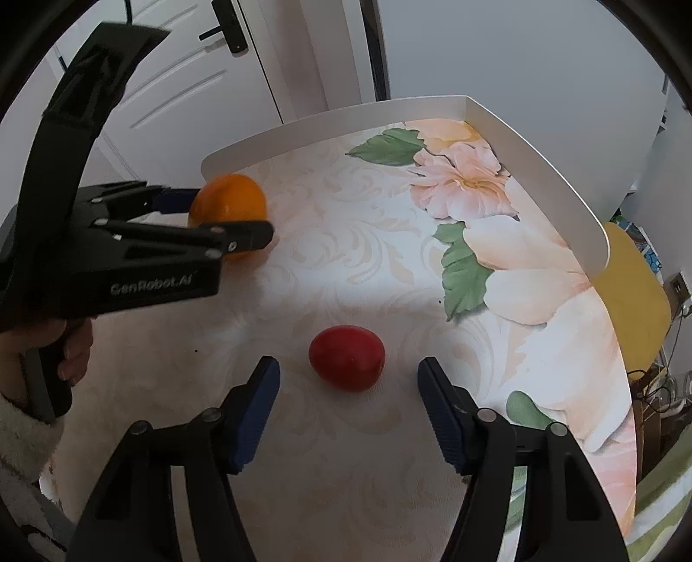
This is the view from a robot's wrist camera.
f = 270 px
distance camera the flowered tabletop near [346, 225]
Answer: about 17.3 cm
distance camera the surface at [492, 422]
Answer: about 6.7 cm
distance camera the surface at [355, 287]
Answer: about 15.0 cm
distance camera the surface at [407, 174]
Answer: about 18.8 cm
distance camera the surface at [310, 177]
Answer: about 20.5 cm
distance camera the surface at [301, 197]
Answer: about 19.5 cm
